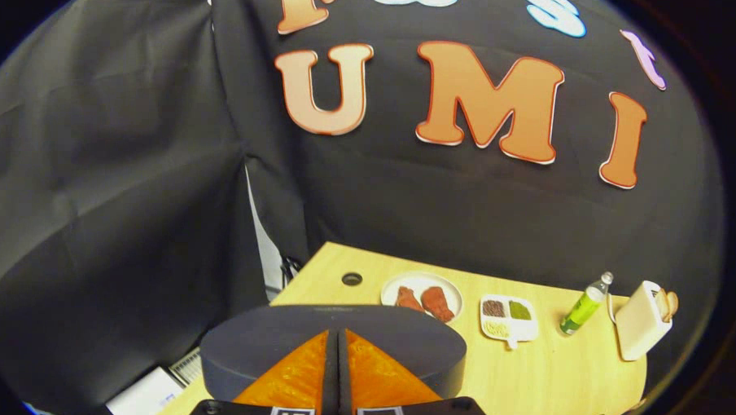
- the spot at pixel column 413, row 305 camera distance (m): 0.551
- the spot at pixel column 116, row 275 / the spot at pixel column 542, row 222 distance (m): 1.165
- depth to the spot at pixel column 235, row 291 (m): 1.037
